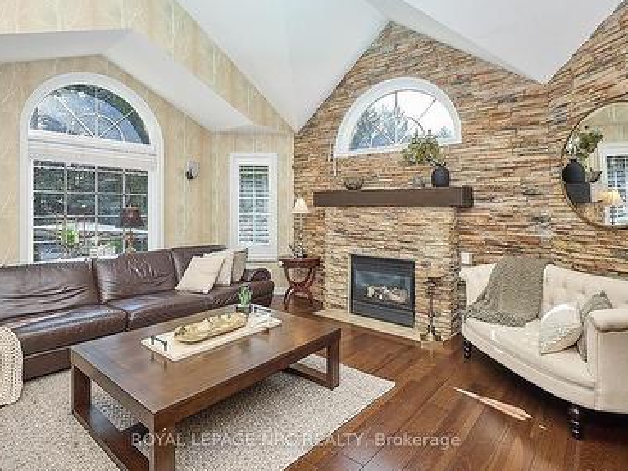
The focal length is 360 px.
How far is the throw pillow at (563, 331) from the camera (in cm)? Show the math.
Edges: (560, 304), (560, 351)
Real size: about 30.3 cm
Size in pixels = 351 - 304 = 47 px
Distance = focal length * real size / size in pixels = 360 * 30.3 / 47 = 232.1 cm
